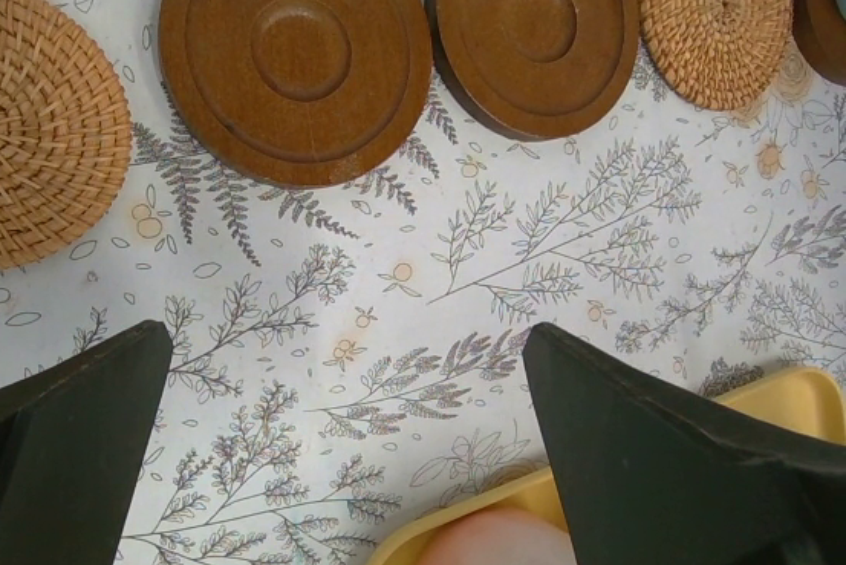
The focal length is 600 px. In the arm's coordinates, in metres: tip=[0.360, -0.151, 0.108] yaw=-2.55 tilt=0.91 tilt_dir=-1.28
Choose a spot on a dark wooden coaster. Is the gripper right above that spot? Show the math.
Dark wooden coaster: at (297, 45)
Where the gripper would land: (264, 302)
Error right in the image ≈ 0.011 m
Error up in the image ≈ 0.101 m
Image right, in the arm's axes = (cos(yaw), sin(yaw)) = (cos(-2.55), sin(-2.55)) = (-0.830, -0.558)
Image up, in the arm's axes = (-sin(yaw), cos(yaw)) = (0.558, -0.830)
Move = error right × image right + error up × image up = 0.011 × (-0.830, -0.558) + 0.101 × (0.558, -0.830) = (0.047, -0.090) m
Goal = tip + move = (0.360, -0.151) + (0.047, -0.090) = (0.407, -0.241) m
Length of the move = √(0.047² + (-0.090)²) = 0.102 m
Lined up (within 0.02 m)? 0.102 ≥ 0.02, so no
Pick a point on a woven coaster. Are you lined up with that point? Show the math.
Woven coaster: at (0, 127)
Where the gripper would land: (264, 302)
Error right in the image ≈ -0.092 m
Error up in the image ≈ 0.062 m
Image right, in the arm's axes = (cos(yaw), sin(yaw)) = (cos(-2.55), sin(-2.55)) = (-0.830, -0.558)
Image up, in the arm's axes = (-sin(yaw), cos(yaw)) = (0.558, -0.830)
Move = error right × image right + error up × image up = -0.092 × (-0.830, -0.558) + 0.062 × (0.558, -0.830) = (0.111, 0.000) m
Goal = tip + move = (0.360, -0.151) + (0.111, 0.000) = (0.471, -0.151) m
Length of the move = √(0.111² + 0.000²) = 0.111 m
Lined up (within 0.02 m)? 0.111 ≥ 0.02, so no
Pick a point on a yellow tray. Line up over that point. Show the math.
Yellow tray: at (800, 400)
Where the gripper would land: (264, 302)
Error right in the image ≈ 0.314 m
Error up in the image ≈ -0.067 m
Image right, in the arm's axes = (cos(yaw), sin(yaw)) = (cos(-2.55), sin(-2.55)) = (-0.830, -0.558)
Image up, in the arm's axes = (-sin(yaw), cos(yaw)) = (0.558, -0.830)
Move = error right × image right + error up × image up = 0.314 × (-0.830, -0.558) + (-0.067) × (0.558, -0.830) = (-0.298, -0.120) m
Goal = tip + move = (0.360, -0.151) + (-0.298, -0.120) = (0.062, -0.271) m
Length of the move = √((-0.298)² + (-0.120)²) = 0.321 m
Lined up before moving (within 0.02 m)? 0.321 ≥ 0.02, so no
